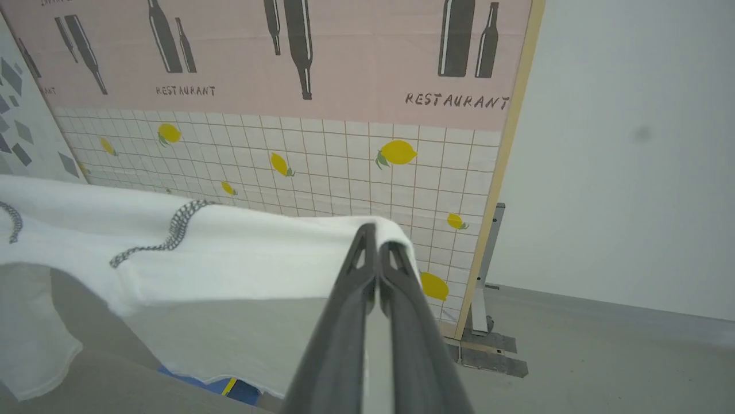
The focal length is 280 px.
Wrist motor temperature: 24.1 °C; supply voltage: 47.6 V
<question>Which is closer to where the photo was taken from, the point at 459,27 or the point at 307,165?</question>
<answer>the point at 459,27</answer>
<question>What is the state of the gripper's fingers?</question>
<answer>Closed on the item</answer>
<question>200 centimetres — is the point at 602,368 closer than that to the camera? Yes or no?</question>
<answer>yes</answer>
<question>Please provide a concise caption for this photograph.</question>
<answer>A robotic gripper holds up a piece of white fabric in front of a decorated panel.</answer>
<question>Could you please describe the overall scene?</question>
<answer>A dark two-fingered gripper grasps a white cloth with grey patterned bands, which extends towards the left. Behind it stands a panel with a pink upper section showing dark bottle shapes and lettering, above a white grid decorated with yellow lemons. A plain pale wall and a grey floor are visible on the right.</answer>
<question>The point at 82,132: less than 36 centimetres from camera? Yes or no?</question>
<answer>no</answer>
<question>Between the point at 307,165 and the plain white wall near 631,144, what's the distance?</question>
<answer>72.5 centimetres</answer>
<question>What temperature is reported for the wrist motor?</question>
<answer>The wrist motor temperature is reported as 24.1 °C.</answer>
